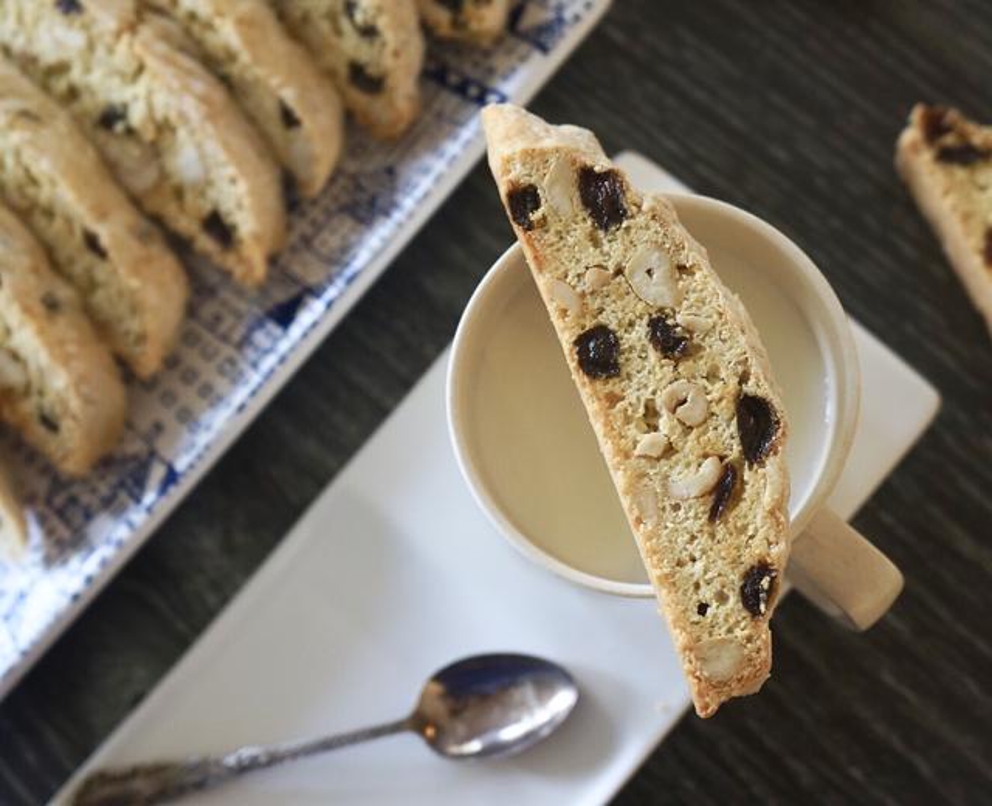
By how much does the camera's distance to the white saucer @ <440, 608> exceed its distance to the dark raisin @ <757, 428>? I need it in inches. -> about 4.5 inches
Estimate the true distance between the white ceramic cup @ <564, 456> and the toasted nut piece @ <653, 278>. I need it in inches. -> about 2.3 inches
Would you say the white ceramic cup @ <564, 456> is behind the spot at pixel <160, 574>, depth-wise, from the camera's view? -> no
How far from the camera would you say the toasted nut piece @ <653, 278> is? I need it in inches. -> about 12.9 inches
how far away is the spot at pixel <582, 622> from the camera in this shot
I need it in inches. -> about 16.8 inches
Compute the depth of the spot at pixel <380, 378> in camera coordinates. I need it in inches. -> about 19.1 inches
